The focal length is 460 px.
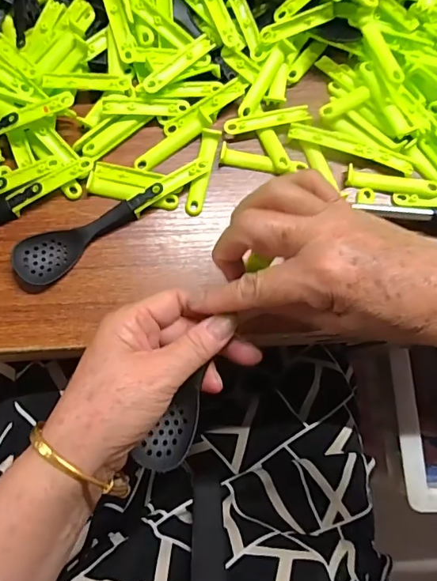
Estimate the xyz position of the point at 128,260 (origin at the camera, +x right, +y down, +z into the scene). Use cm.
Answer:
(-7.2, -2.4, 36.3)

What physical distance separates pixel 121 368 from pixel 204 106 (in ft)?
0.807

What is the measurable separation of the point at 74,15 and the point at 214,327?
0.310 metres

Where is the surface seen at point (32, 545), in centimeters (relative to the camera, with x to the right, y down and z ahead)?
(-10.1, 13.8, 24.5)

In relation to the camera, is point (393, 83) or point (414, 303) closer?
point (414, 303)

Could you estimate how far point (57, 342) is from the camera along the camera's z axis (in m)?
0.344

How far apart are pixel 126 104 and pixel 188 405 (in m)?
0.256

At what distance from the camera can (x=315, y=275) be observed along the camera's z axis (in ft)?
0.844

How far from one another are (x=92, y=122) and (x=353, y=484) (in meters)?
0.427

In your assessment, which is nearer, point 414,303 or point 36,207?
point 414,303

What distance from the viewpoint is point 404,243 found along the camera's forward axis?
27.2 centimetres

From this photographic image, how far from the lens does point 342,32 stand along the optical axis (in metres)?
0.423

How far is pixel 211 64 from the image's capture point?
1.321ft

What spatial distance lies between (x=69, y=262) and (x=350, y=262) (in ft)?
0.711

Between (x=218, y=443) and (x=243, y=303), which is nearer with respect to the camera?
(x=243, y=303)

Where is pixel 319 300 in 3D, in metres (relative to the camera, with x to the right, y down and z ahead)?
(0.055, 0.005, 0.262)

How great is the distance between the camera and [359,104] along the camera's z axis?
0.416m

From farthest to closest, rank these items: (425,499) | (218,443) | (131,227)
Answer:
(425,499), (218,443), (131,227)

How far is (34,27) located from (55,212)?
0.568 ft

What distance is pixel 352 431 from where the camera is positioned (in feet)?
1.713

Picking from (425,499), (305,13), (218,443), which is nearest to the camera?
(305,13)

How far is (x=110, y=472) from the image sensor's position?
0.272 m

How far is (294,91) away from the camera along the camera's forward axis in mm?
421
